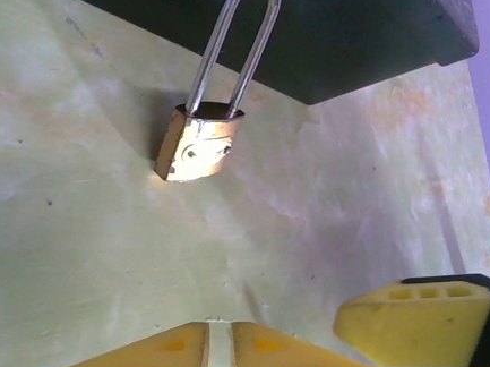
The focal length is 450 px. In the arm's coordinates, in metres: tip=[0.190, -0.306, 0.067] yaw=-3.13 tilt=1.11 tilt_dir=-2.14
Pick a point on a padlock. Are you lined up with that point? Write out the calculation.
Padlock: pixel (196, 146)
Going straight down, the gripper lands at: (83, 318)
Gap right in the image ≈ 0.023 m
Gap up in the image ≈ 0.056 m
Image right, in the arm's axes = (cos(yaw), sin(yaw)) = (cos(-3.13), sin(-3.13)) = (-1.000, -0.012)
Image up, in the arm's axes = (-sin(yaw), cos(yaw)) = (0.012, -1.000)
Move = gap right × image right + gap up × image up = 0.023 × (-1.000, -0.012) + 0.056 × (0.012, -1.000) = (-0.022, -0.056) m
Goal = tip + move = (0.190, -0.306) + (-0.022, -0.056) = (0.168, -0.362) m
Length of the move = √((-0.022)² + (-0.056)²) = 0.060 m
Lined up (within 0.02 m)? 0.060 ≥ 0.02, so no
